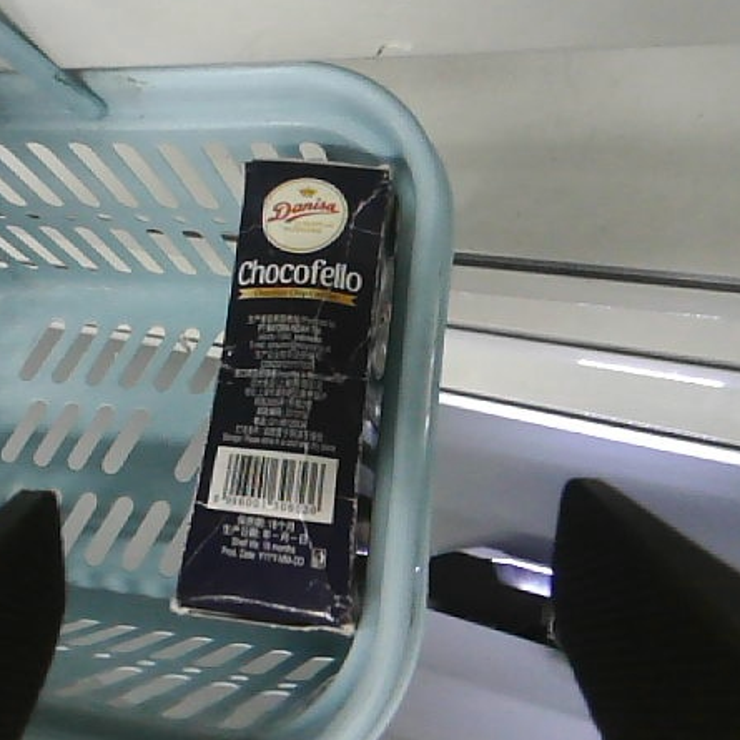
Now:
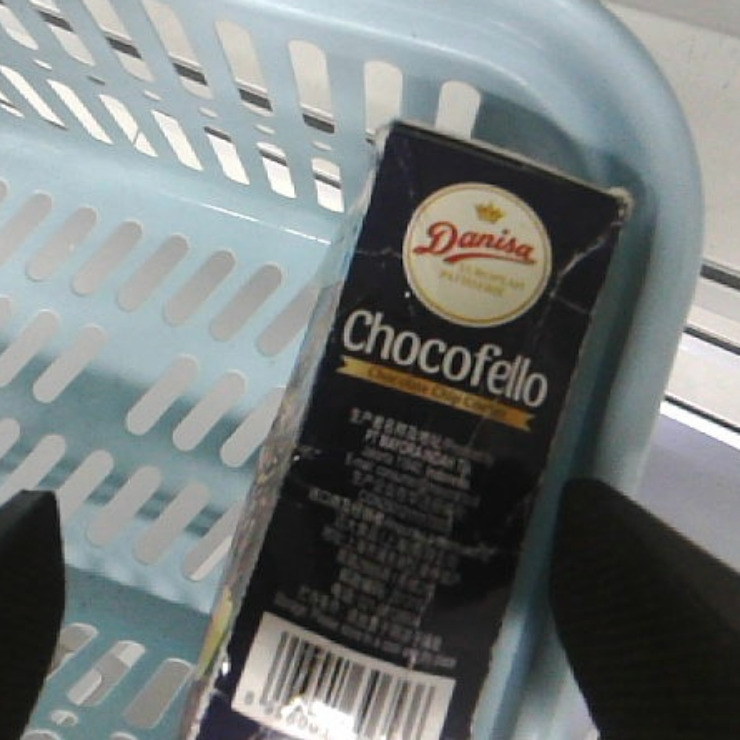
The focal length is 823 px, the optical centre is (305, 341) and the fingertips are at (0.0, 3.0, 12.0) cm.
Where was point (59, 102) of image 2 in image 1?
[87, 245]
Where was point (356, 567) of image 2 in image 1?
[265, 404]
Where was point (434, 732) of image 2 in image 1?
[330, 493]
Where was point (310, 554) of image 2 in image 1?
[239, 406]
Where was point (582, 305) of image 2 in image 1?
[373, 230]
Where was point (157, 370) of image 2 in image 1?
[191, 429]
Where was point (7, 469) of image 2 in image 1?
[92, 531]
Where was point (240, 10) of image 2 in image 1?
[168, 134]
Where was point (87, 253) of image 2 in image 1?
[127, 357]
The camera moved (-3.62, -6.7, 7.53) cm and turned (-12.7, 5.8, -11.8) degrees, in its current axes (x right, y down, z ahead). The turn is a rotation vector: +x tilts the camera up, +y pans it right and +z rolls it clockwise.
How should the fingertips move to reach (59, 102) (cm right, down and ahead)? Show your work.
Same point in image 1: (87, 245)
Lens distortion: small
Without the rotation = (87, 245) rotated by (12.7, -5.8, 11.8) degrees = (26, -10)
Disparity in y = -10 - 102 = -112 px
Pixels from centre = -10 - 341 = -351 px
Depth = (focal length * move down - pixels from centre * move ahead) / disparity = (823 * (-6.7) - (-351) * 7.53) / (-112) = (-5514.1 - (-2643.03)) / (-112) = -2871.07 / (-112) = 25.6 cm
Right of the camera = (x - centre x) * depth / focal length = (59 - 305) * 25.6 / 823 = -7.7 cm
Down from the camera = (y - centre y) * depth / focal length = (102 - 341) * 25.6 / 823 = -7.4 cm
From the fingertips = (right, down, depth) - fingertips = (-7.7, -7.4, 25.6) - (0.0, 3.0, 12.0) = (-7.7, -10.4, 13.6) cm
Between the fingers? no
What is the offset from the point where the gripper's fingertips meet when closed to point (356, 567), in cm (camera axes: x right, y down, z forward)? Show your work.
Same point in image 1: (265, 404)
Lens distortion: small
Without the rotation = (265, 404) rotated by (12.7, -5.8, 11.8) degrees = (187, 203)
Disparity in y = 203 - 567 = -364 px
Pixels from centre = 203 - 341 = -138 px
Depth = (focal length * move down - pixels from centre * move ahead) / disparity = (823 * (-6.7) - (-138) * 7.53) / (-364) = (-5514.1 - (-1039.14)) / (-364) = -4474.96 / (-364) = 12.3 cm
Right of the camera = (x - centre x) * depth / focal length = (356 - 305) * 12.3 / 823 = 0.8 cm
Down from the camera = (y - centre y) * depth / focal length = (567 - 341) * 12.3 / 823 = 3.4 cm
From the fingertips = (right, down, depth) - fingertips = (0.8, 3.4, 12.3) - (0.0, 3.0, 12.0) = (0.8, 0.4, 0.3) cm
Between the fingers? yes
